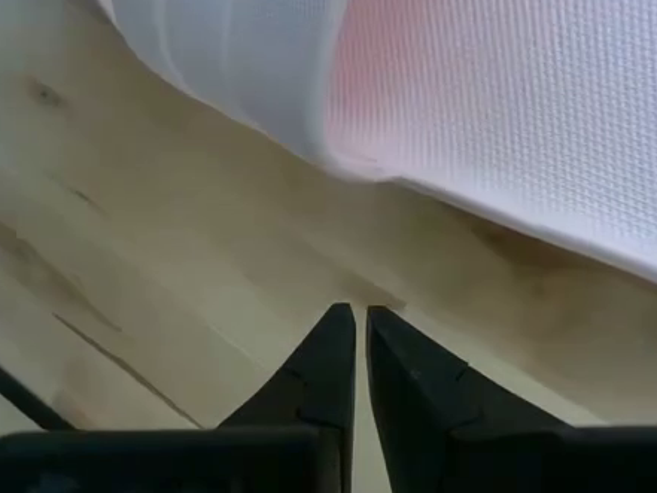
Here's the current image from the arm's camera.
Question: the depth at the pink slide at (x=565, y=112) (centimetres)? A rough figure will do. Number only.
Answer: 12

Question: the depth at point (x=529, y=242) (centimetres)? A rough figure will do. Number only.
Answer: 13

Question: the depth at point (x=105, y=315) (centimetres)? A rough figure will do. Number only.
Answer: 19

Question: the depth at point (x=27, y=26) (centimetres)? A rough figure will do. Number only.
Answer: 18

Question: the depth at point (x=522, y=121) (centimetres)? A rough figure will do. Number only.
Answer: 12

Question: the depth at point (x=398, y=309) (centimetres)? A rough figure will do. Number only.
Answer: 15

